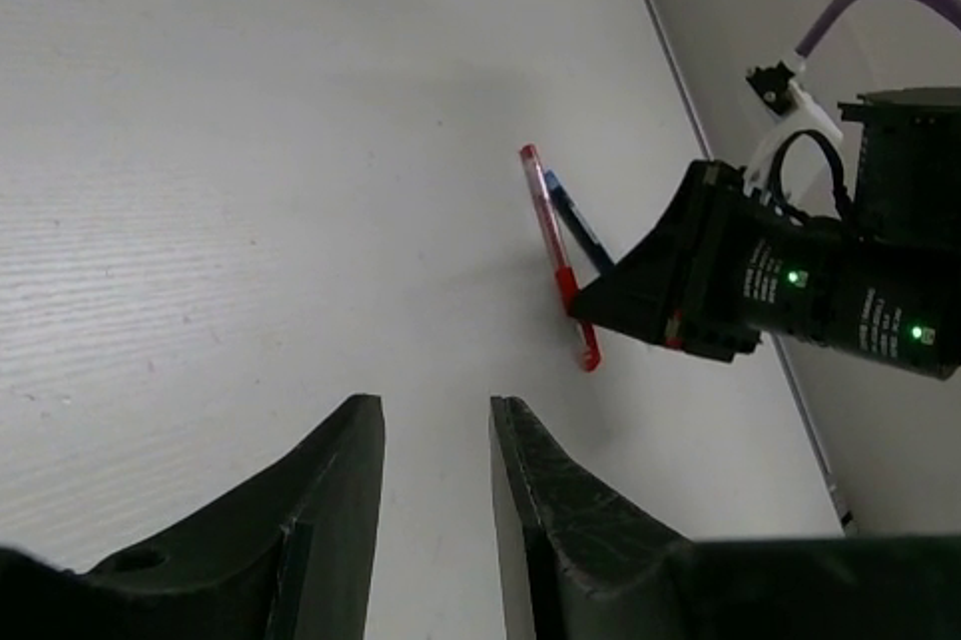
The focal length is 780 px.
**Question:** Quick one: fingertip distance to the dark blue pen in millimeters?
**Answer:** 382 mm

